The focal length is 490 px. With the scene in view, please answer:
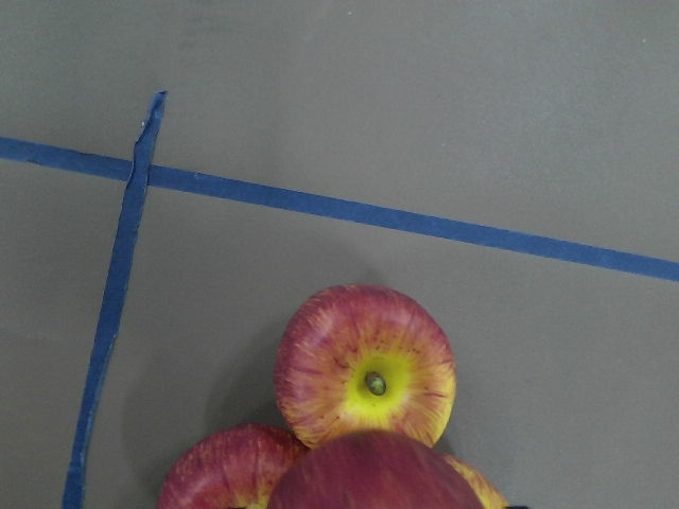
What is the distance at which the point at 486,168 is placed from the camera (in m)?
0.240

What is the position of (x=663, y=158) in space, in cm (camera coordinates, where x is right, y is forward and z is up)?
(16.5, 25.0, 5.0)

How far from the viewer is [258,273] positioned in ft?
0.742

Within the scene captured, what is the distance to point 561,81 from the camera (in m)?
0.247

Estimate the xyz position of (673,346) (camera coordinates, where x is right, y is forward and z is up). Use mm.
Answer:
(167, 245, -45)

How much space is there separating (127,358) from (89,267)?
44 millimetres

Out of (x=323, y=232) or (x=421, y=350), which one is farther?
(x=323, y=232)

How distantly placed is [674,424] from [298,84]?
24.8cm

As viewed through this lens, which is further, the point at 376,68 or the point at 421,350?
the point at 376,68

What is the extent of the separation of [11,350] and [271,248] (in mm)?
121

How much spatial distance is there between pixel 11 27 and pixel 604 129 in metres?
0.286

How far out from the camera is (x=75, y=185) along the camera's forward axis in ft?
0.722

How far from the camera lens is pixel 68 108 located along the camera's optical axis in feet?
0.727

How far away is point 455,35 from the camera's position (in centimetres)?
24.2

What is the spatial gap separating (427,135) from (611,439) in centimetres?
17.3

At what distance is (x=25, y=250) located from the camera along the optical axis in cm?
21.7

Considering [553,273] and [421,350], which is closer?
[421,350]

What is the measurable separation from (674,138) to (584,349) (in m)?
0.119

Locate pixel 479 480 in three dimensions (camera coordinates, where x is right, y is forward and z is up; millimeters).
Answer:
(57, 201, -92)

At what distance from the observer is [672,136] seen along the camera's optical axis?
9.89 inches

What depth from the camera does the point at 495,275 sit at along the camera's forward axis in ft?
0.779
